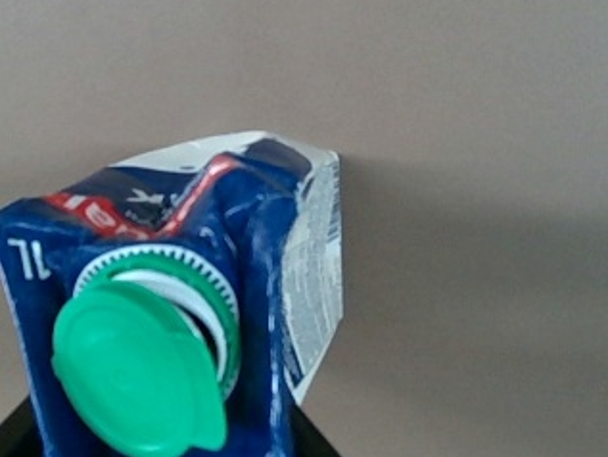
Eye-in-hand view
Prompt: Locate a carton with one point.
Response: (177,333)

